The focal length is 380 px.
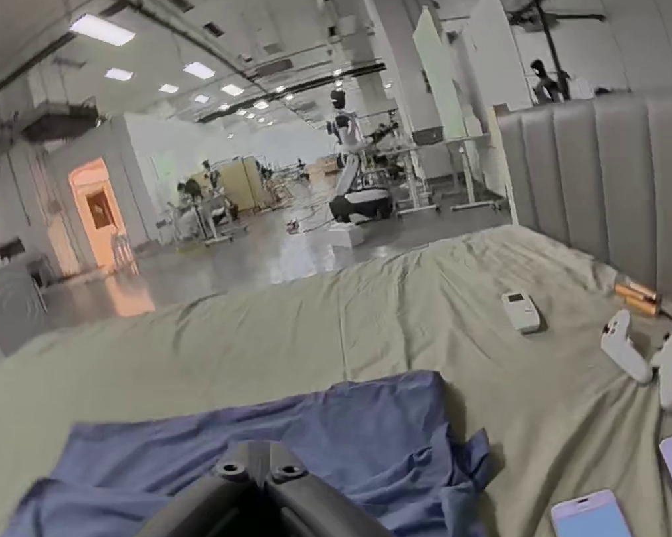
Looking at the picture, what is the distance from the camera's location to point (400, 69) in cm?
556.6

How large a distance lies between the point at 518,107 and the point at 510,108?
0.175 m

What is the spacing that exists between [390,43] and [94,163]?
6.240 m

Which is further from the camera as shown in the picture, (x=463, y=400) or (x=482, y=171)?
(x=482, y=171)

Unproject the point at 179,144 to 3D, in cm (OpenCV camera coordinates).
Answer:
(-339.3, -282.8, 761.6)

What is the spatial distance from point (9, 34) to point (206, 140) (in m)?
4.815

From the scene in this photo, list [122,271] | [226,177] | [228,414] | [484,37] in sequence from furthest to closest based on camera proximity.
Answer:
1. [226,177]
2. [122,271]
3. [484,37]
4. [228,414]

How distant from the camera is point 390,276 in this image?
1.008 meters

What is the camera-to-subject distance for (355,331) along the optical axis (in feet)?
2.446

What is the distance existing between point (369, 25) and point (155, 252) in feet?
20.326

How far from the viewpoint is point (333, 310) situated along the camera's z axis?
87.6 cm

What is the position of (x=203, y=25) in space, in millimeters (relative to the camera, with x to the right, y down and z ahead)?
(-2769, -5698, 7170)

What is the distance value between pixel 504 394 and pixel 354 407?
206 millimetres

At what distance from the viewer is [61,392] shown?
2.311 feet

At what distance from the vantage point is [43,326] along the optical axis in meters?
2.419

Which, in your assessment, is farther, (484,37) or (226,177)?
(226,177)

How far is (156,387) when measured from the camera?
67.3 centimetres

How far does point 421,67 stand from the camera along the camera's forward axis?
5.518m

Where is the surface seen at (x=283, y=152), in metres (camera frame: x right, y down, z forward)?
(-1.063, -2.510, 7.846)

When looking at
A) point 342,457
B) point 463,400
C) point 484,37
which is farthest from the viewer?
point 484,37

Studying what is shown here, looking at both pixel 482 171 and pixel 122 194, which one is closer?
pixel 482 171

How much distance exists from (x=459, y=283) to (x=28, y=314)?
3088 millimetres

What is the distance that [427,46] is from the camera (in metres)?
3.925
